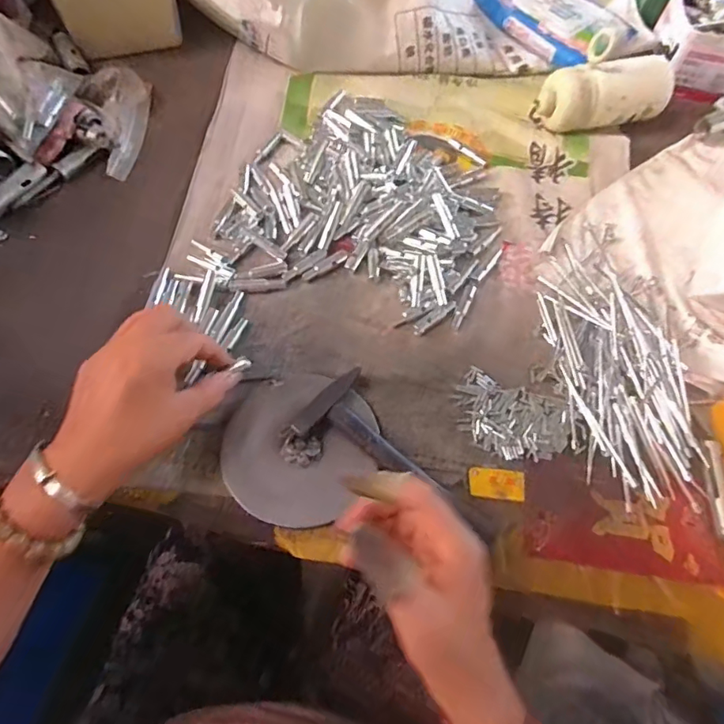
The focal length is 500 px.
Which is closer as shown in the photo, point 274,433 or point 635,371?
point 274,433

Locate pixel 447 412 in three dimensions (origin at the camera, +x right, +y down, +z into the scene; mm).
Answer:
(75, 44, 440)

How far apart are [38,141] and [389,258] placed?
0.375 metres

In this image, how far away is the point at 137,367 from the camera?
1.104 feet

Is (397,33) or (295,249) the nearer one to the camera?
(295,249)

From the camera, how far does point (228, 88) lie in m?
0.609

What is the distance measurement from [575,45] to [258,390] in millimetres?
563

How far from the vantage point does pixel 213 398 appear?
1.262ft

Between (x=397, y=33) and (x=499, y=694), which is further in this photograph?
(x=397, y=33)

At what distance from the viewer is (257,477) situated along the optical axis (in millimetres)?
399

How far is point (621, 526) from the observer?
399 millimetres

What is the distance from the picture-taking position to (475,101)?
2.038 feet

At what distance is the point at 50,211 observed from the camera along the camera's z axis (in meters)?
0.502

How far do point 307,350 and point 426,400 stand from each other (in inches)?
4.56

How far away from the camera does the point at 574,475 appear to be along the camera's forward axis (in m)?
0.421

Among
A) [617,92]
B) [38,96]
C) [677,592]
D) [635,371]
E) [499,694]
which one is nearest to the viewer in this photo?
[499,694]

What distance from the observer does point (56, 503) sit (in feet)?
1.037

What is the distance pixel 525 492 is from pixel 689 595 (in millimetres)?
135

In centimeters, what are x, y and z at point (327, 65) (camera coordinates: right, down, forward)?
(-4.2, -36.2, 61.4)

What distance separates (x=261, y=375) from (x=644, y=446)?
33.4cm

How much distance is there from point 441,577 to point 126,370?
241 mm

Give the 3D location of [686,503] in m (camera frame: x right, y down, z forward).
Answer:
(0.266, 0.116, 0.412)

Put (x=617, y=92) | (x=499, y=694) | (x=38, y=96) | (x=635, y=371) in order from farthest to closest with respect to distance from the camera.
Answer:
(x=617, y=92) → (x=38, y=96) → (x=635, y=371) → (x=499, y=694)
